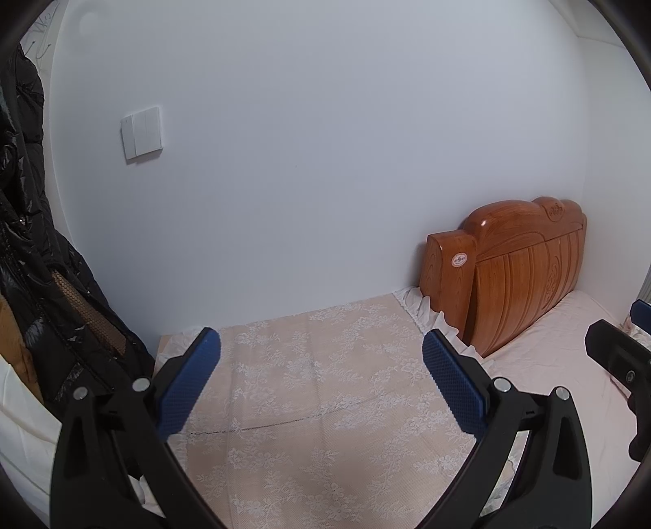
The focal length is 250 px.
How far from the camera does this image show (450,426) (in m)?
0.34

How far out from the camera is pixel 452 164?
55.5cm

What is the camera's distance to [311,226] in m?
0.54

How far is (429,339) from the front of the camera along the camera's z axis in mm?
103

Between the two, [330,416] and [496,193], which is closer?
[330,416]

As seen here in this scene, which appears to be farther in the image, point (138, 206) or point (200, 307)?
point (200, 307)

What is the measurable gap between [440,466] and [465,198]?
66.2cm

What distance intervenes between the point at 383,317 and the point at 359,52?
62.9cm

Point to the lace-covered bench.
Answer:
[326,407]

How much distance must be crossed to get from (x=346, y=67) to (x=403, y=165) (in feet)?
0.85

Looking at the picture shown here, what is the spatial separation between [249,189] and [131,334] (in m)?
0.39

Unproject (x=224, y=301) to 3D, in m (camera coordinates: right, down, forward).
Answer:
(-0.234, 0.087, 0.574)

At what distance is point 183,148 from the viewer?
387 millimetres

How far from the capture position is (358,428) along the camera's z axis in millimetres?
371

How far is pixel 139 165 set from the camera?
371mm

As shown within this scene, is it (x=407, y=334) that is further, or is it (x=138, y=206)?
(x=407, y=334)

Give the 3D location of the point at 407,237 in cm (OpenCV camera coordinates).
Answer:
(22.7, -7.4, 62.8)

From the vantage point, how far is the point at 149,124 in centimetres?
33.2
